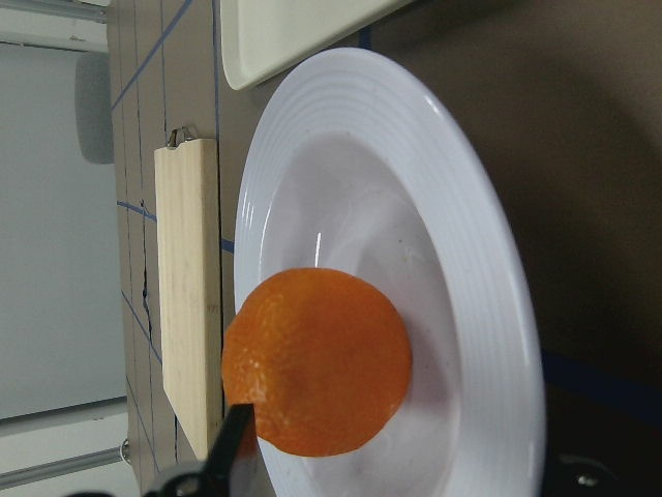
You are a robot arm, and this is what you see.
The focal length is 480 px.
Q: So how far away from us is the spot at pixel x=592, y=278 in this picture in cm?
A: 12.8 centimetres.
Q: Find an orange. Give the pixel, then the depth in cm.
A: x=322, y=362, 15.7 centimetres
